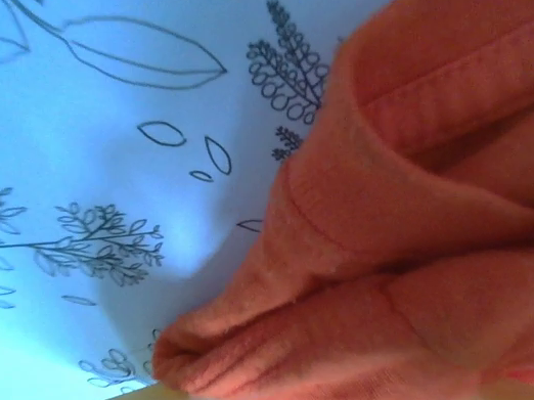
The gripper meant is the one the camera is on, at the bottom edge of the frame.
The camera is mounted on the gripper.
Input: Under 3 centimeters from my fingertips to the orange cloth at column 453, row 242?
Output: No.
